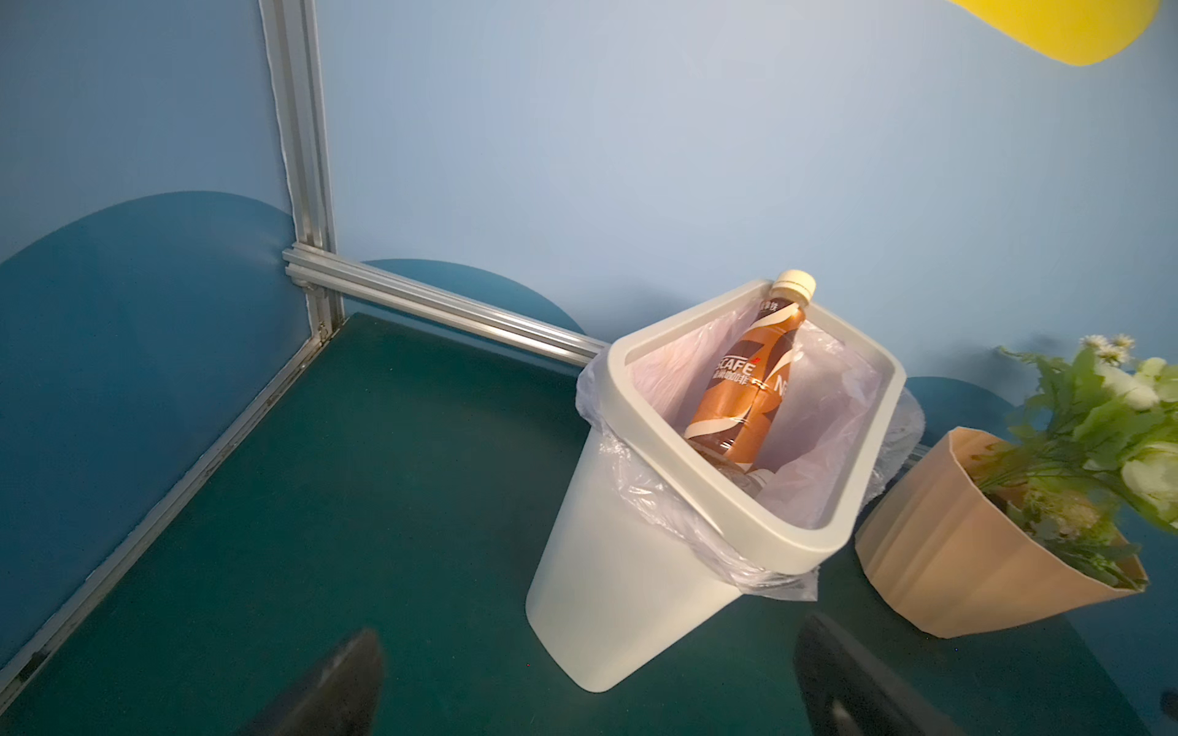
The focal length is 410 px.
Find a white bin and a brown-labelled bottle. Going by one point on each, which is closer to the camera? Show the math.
White bin: pixel (623, 589), depth ≈ 25.6 cm
Brown-labelled bottle: pixel (726, 433), depth ≈ 31.2 cm
Comparison: 25.6 < 31.2
Answer: white bin
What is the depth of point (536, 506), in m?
0.456
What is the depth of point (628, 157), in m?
0.438
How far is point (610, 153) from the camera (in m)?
0.437
